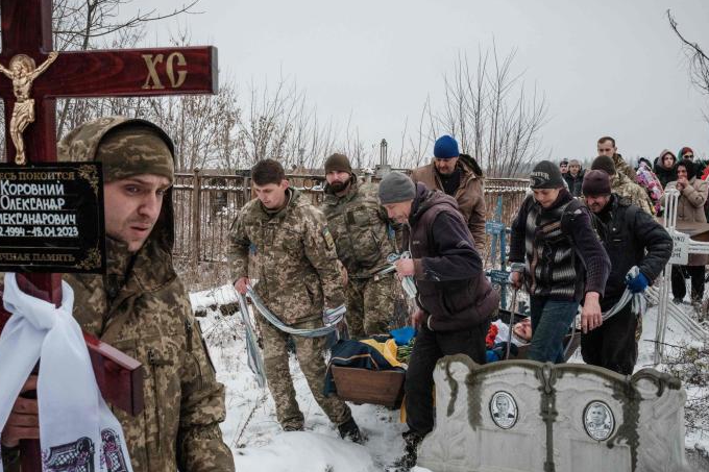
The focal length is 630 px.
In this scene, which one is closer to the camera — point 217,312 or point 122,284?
point 122,284

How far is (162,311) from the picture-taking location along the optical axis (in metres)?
1.72

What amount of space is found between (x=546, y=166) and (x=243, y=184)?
695 cm

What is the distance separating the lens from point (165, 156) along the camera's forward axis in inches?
62.7

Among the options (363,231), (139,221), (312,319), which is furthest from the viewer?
(363,231)

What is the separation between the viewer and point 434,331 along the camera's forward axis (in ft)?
15.4

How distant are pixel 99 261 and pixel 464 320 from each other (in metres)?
3.60

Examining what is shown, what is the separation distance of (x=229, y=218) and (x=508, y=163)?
21.2 feet

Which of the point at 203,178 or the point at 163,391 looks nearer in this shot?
the point at 163,391

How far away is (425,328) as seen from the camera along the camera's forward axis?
4780mm

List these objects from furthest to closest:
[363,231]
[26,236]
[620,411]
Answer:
[363,231] > [620,411] > [26,236]

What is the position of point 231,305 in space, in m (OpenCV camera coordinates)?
(-1.68, 0.96, 8.51)

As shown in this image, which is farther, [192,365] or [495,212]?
[495,212]

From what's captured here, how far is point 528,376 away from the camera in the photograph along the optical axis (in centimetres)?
421

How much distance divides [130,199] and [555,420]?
3.46 m

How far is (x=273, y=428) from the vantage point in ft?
17.7

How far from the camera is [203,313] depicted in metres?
8.34

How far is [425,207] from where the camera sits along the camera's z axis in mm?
4585

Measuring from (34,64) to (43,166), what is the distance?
0.28 m

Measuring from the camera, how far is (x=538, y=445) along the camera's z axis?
13.8 ft

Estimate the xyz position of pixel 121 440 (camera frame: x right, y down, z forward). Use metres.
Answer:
(-0.53, 0.47, 1.39)

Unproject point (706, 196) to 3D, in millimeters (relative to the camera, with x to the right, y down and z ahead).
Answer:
(5951, -655, 11114)

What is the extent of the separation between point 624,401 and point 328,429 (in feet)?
8.36
